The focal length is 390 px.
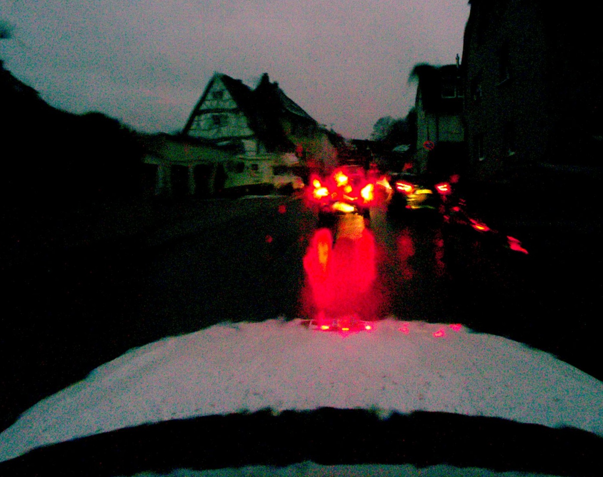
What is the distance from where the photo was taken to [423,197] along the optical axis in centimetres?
1288

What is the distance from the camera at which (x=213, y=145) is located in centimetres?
2948

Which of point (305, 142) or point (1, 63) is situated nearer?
point (1, 63)

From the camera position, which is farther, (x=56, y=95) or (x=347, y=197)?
(x=347, y=197)

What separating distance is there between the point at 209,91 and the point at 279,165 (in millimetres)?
12565

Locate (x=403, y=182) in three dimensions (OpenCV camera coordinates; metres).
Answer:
(3.46, -1.84, 13.00)

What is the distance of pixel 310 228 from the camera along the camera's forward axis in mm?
11606

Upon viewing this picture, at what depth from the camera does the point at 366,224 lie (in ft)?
38.2

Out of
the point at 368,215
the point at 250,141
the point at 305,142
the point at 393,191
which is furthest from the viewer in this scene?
the point at 305,142

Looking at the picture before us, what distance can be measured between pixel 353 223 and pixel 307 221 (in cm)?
137

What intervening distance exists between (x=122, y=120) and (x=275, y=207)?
8202mm

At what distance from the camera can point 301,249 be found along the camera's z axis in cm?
807

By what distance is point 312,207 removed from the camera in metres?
11.9

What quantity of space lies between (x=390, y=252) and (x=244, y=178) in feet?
77.5

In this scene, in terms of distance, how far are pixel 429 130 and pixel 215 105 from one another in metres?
19.5

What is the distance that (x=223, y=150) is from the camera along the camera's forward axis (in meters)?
31.2

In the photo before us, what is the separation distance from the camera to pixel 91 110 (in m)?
8.43

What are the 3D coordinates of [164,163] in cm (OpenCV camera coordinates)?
(-811, -435, 2327)

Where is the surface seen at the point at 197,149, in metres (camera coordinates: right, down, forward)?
(-7.29, -6.11, 27.28)

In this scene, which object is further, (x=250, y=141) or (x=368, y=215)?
(x=250, y=141)

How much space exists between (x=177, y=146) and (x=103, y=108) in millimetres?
16763

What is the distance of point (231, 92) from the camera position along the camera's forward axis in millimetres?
34816

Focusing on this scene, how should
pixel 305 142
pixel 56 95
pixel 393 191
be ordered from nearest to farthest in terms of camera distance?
1. pixel 56 95
2. pixel 393 191
3. pixel 305 142
